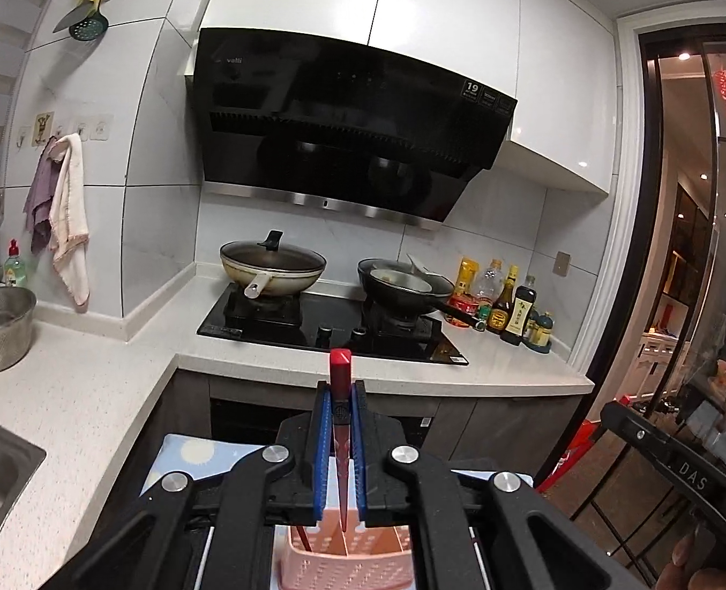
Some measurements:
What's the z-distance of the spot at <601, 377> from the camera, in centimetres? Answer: 100
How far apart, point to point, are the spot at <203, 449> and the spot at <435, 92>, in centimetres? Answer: 98
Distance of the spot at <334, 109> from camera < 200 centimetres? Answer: yes
